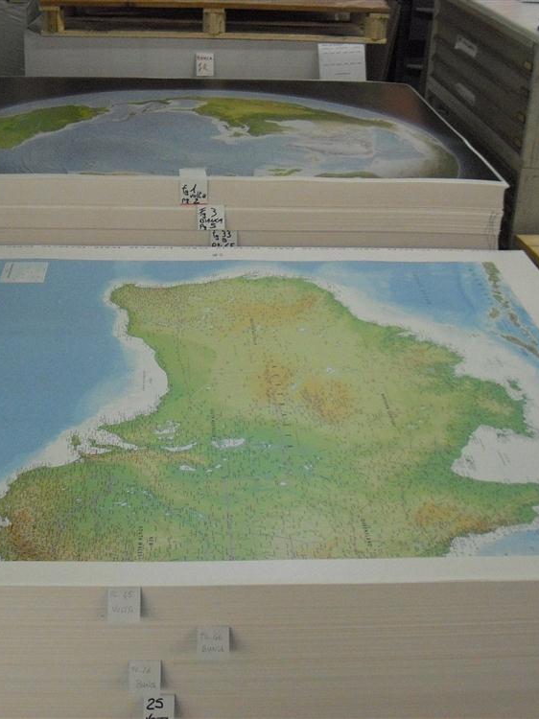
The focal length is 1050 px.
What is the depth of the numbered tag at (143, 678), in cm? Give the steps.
Edges: (145, 659), (145, 696)
Real size ≈ 5.9 cm
Size in pixels = 696 - 659 = 37 px
Depth = focal length × real size / size in pixels = 1050 × 5.9 / 37 = 167.4 cm
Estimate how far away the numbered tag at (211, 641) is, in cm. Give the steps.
Edges: (195, 641), (231, 641)
Real size ≈ 5.7 cm
Size in pixels = 231 - 195 = 36 px
Depth = focal length × real size / size in pixels = 1050 × 5.7 / 36 = 166.2 cm
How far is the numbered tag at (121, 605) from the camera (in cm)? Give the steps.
Edges: (123, 587), (123, 622)
Real size ≈ 5.5 cm
Size in pixels = 622 - 587 = 35 px
Depth = focal length × real size / size in pixels = 1050 × 5.5 / 35 = 165.0 cm
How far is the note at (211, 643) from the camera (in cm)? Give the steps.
Edges: (196, 641), (231, 641)
Real size ≈ 5.7 cm
Size in pixels = 231 - 196 = 35 px
Depth = focal length × real size / size in pixels = 1050 × 5.7 / 35 = 171.0 cm
